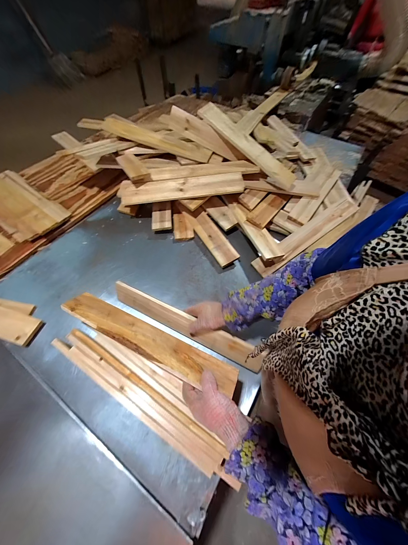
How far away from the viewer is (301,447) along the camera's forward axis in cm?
22.7

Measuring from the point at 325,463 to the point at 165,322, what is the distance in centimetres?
48.1

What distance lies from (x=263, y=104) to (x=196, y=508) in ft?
5.165

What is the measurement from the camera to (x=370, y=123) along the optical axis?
59.55 inches

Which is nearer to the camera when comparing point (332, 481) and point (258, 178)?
point (332, 481)

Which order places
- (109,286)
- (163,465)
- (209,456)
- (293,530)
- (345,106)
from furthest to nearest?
(345,106)
(109,286)
(163,465)
(209,456)
(293,530)

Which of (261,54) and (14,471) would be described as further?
(261,54)

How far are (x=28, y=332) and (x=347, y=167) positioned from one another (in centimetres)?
150.6

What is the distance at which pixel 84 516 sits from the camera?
41.1 centimetres

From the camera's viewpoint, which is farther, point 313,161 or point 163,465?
point 313,161

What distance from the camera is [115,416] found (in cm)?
50.0

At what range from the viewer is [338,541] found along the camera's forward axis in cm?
23.0

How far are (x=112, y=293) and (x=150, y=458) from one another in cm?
47.1

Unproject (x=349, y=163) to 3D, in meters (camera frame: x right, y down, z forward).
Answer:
(0.768, -0.573, 1.025)

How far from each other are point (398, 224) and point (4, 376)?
89.9cm

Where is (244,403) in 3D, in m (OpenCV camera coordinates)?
(0.108, 0.355, 0.526)

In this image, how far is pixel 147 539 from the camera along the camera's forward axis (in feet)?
1.328

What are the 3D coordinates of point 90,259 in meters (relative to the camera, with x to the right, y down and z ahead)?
(-0.429, -0.050, 0.736)

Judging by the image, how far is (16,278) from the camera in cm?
67.5

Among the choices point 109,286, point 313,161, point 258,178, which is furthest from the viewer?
point 313,161

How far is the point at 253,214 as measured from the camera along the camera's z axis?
759 millimetres

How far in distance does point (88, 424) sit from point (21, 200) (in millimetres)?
863

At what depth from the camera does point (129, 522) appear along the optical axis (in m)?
0.412
